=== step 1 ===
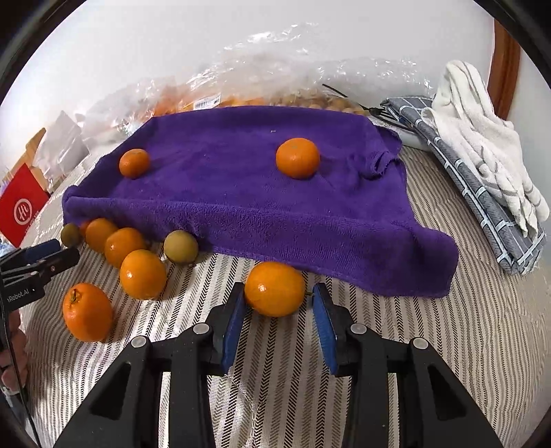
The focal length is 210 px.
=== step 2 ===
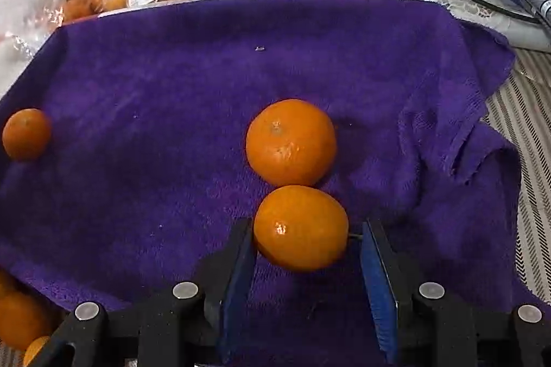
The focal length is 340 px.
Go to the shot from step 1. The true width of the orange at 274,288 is 32 millimeters.
